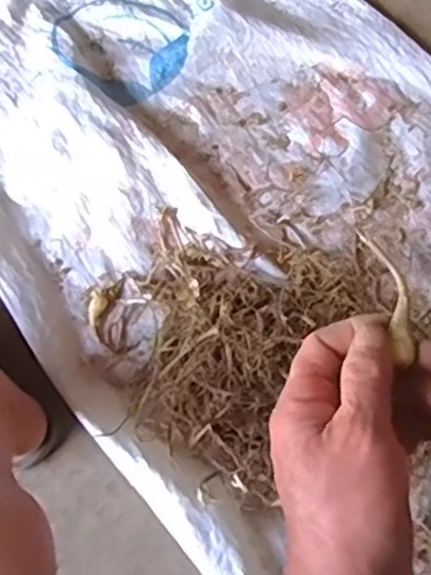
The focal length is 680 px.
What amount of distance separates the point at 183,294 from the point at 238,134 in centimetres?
21.5

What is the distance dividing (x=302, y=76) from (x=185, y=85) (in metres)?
0.148

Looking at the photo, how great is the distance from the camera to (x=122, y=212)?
0.786m

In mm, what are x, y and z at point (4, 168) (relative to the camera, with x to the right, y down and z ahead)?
(-247, -144, 813)

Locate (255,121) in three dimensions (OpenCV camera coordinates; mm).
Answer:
(50, -204, 811)

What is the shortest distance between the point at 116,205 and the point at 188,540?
0.352m

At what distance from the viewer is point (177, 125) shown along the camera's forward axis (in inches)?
31.94

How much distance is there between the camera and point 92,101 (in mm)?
782

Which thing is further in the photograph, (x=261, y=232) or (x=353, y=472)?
(x=261, y=232)

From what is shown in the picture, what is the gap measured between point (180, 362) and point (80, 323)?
12.8cm

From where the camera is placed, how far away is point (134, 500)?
714mm

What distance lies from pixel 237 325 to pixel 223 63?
0.331 metres

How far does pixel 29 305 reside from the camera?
76.5 centimetres

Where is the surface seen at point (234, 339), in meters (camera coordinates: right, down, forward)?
(0.021, 0.049, 0.717)

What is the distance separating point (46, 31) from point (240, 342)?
472 millimetres

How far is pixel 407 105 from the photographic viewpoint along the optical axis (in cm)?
79.3

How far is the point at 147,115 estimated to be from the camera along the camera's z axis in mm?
815

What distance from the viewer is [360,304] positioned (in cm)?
75.2

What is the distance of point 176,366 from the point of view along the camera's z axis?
72.5 centimetres
